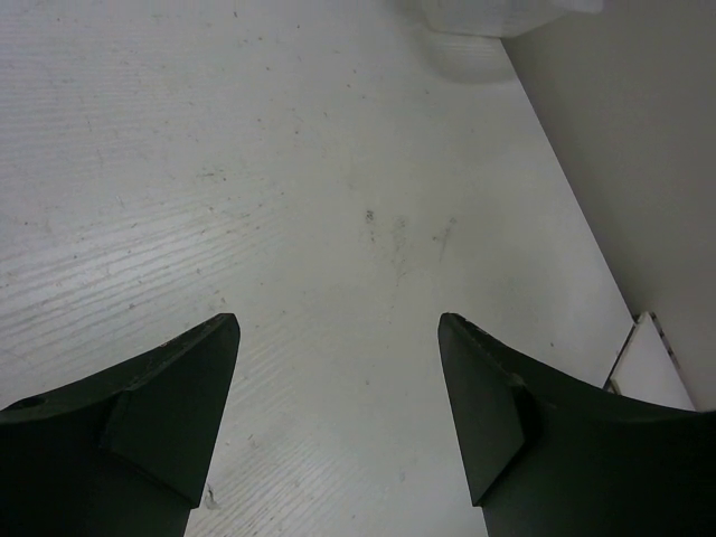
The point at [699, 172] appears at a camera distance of 518 mm.
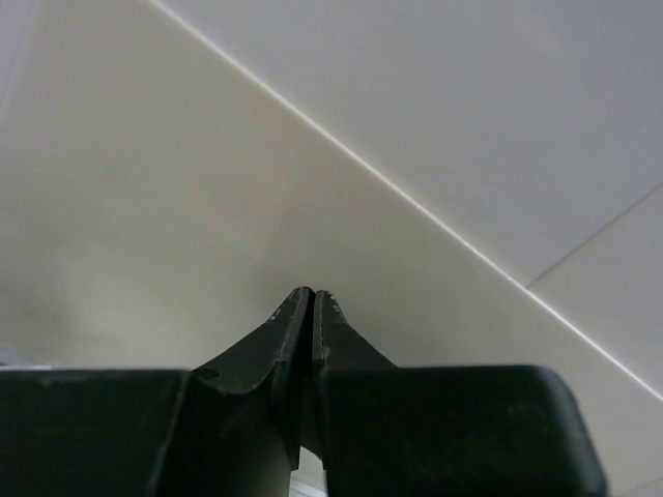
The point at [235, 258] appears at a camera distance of 494 mm.
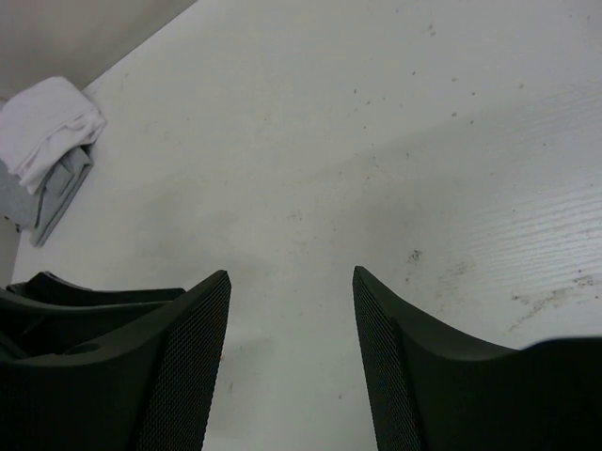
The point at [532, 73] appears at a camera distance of 250 mm.
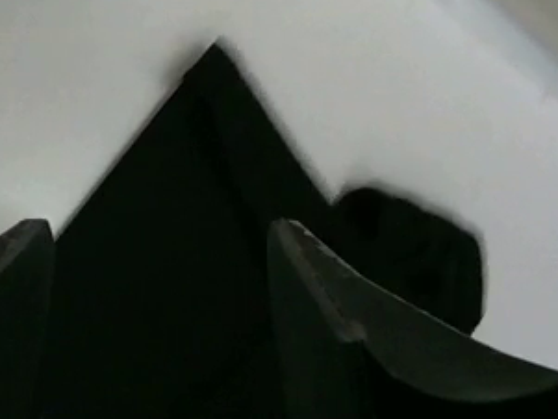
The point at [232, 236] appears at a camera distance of 266 mm.
